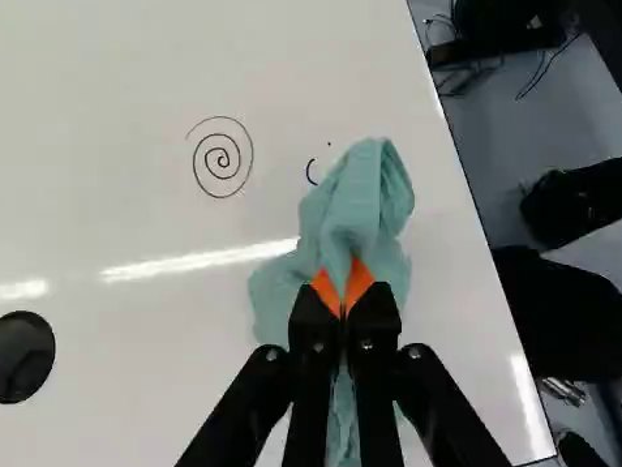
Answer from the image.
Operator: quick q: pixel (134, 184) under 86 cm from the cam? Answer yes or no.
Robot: yes
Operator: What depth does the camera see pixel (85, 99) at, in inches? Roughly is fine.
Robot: 16 in
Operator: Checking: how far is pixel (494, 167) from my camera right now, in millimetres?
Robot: 1114 mm
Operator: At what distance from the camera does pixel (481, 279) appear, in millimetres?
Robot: 312 mm
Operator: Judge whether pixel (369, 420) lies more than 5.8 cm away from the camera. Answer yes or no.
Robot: yes
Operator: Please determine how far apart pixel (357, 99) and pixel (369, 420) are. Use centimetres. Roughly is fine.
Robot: 35 cm
